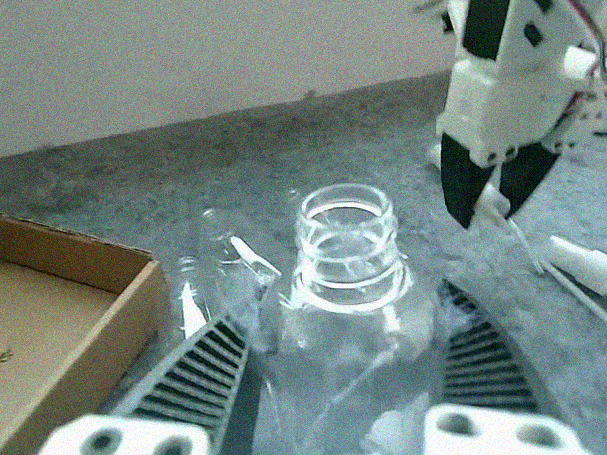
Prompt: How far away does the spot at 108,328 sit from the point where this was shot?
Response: 22.2 cm

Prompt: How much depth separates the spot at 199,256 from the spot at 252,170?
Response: 10.2 cm

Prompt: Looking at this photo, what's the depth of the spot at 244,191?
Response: 39.6 cm

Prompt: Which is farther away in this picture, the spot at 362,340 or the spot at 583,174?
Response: The spot at 583,174

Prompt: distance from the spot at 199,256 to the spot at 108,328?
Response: 10.8 cm

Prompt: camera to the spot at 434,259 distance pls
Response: 32.7 cm

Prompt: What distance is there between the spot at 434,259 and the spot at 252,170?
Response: 19.1 cm

